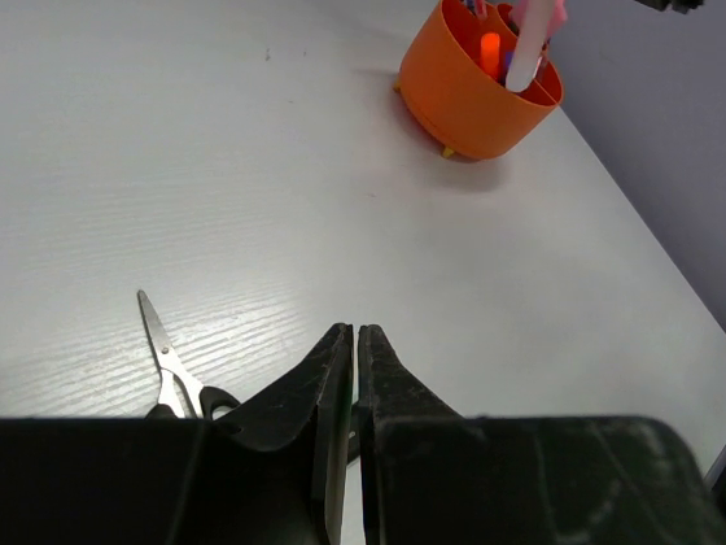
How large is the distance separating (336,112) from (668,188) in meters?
0.511

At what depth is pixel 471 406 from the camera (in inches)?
14.05

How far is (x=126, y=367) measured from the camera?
25.8cm

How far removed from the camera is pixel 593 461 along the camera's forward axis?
0.104 ft

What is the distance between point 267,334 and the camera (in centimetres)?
30.8

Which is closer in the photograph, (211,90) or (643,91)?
(211,90)

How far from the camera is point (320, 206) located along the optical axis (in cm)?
38.4

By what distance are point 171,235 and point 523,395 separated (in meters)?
0.278

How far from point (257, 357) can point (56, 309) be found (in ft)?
0.347

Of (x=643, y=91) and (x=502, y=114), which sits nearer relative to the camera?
(x=502, y=114)

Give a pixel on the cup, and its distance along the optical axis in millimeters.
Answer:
(468, 90), 432 millimeters

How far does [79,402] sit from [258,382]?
8.9cm

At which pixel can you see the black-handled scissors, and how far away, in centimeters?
(166, 365), 26.7 centimeters

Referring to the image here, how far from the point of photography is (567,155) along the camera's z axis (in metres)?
0.654

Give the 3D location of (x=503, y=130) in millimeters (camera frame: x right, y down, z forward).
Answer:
(127, -128, 454)

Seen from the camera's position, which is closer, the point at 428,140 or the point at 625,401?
the point at 625,401

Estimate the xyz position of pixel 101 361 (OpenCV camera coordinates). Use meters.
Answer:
(-0.130, 0.044, 0.254)

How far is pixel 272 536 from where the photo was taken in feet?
0.199

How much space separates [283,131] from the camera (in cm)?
40.7
